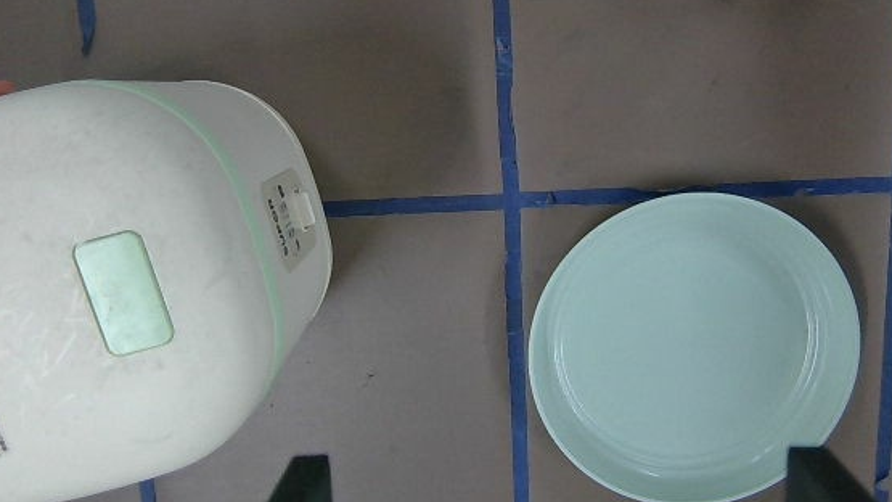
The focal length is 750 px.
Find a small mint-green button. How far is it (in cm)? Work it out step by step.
Position in the image: (114, 264)
Edge pixels: (104, 237), (144, 349)
Span in the image = sqrt((144 - 104)^2 + (349 - 237)^2) = 119 px
Physical span: about 4.4 cm
Depth = focal length * physical span / span in the image = 750 * 4.4 / 119 = 27.7 cm
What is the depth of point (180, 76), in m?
0.449
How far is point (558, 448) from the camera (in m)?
0.491
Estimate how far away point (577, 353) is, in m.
0.469
